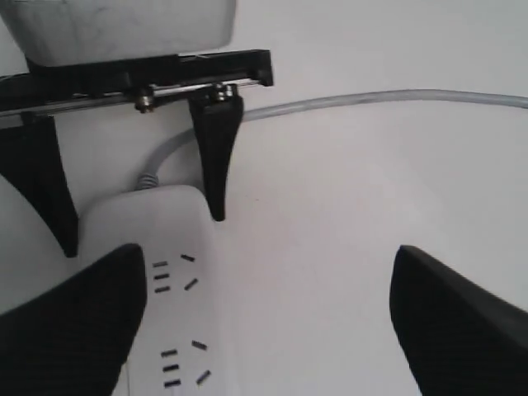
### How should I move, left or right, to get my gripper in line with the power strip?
left

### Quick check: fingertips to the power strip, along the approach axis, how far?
roughly 5.2 cm

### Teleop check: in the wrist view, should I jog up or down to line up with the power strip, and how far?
7.3 cm down

